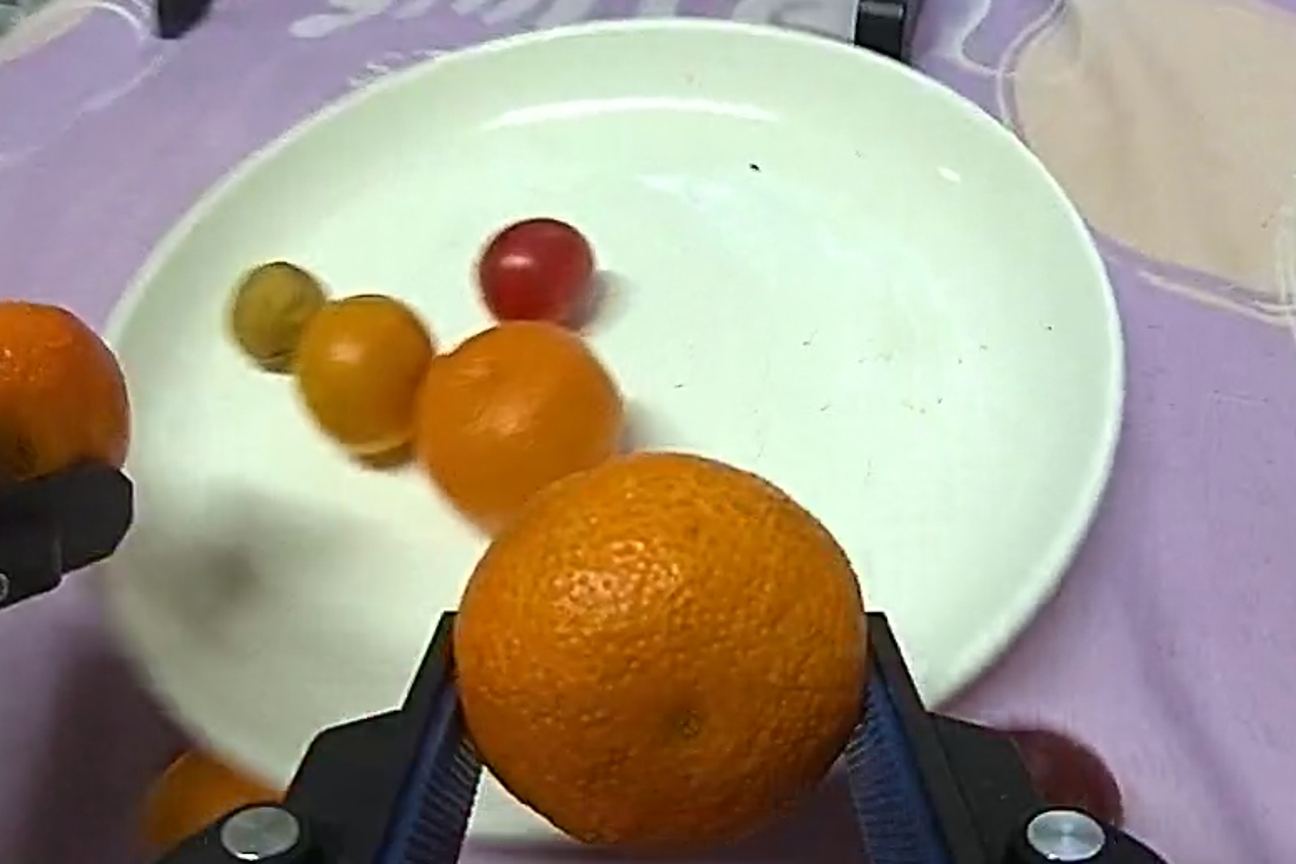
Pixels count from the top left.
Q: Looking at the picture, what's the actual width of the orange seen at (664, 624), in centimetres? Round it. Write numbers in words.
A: four centimetres
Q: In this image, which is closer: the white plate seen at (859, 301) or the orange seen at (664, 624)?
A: the orange
